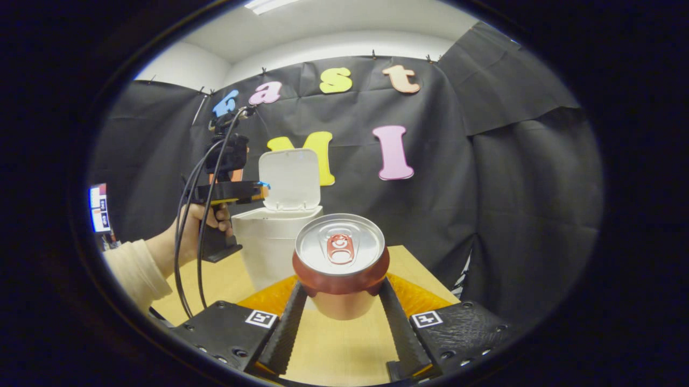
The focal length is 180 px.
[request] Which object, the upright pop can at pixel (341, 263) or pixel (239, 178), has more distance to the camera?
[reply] pixel (239, 178)
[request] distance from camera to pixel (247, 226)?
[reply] 31.1 centimeters
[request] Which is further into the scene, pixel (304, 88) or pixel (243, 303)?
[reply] pixel (304, 88)
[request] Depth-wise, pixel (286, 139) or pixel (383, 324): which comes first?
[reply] pixel (383, 324)
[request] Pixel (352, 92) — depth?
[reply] 77.4 centimeters
